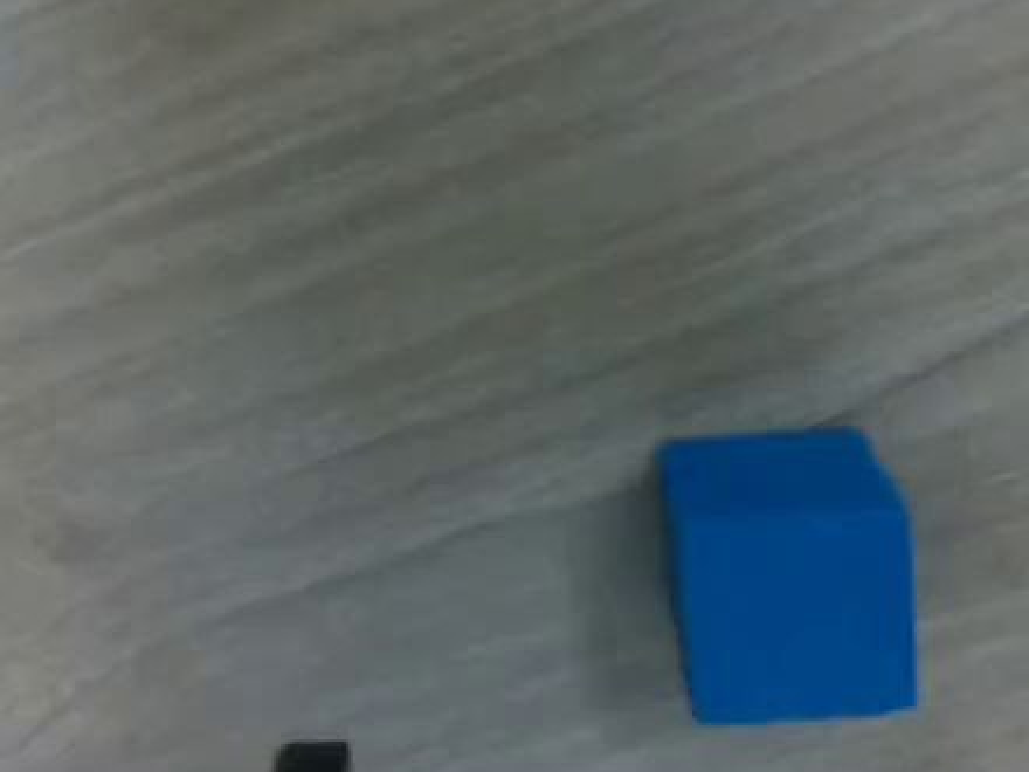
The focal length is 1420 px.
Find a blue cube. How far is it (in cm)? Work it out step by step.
Position in the image: (789, 574)
Opposite edges: (780, 431), (800, 718)
Apparent size = sqrt((800 - 780)^2 + (718 - 431)^2) = 288 px
True size ≈ 3.5 cm
Distance = focal length * true size / apparent size = 1420 * 3.5 / 288 = 17.3 cm
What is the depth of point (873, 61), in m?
0.17
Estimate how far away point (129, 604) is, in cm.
19.2
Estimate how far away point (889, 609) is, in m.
0.16
